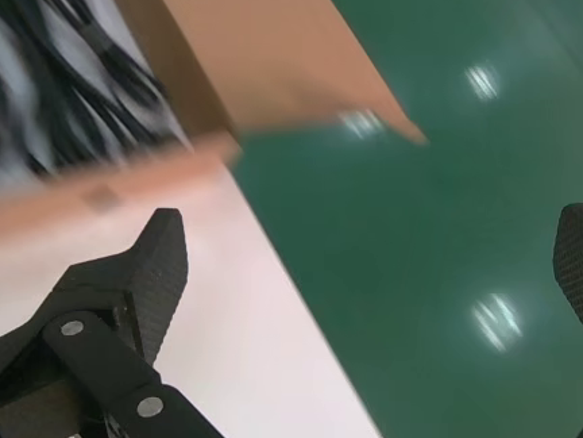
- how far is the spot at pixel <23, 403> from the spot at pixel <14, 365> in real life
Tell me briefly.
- 6 millimeters or so.
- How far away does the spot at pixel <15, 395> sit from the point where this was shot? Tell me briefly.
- Looks like 96 millimeters.
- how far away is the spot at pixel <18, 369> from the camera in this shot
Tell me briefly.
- Somewhere near 99 millimeters.
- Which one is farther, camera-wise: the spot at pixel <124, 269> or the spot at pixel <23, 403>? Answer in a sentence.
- It's the spot at pixel <124, 269>.
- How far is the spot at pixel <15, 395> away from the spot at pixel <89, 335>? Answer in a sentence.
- The distance is about 13 millimeters.
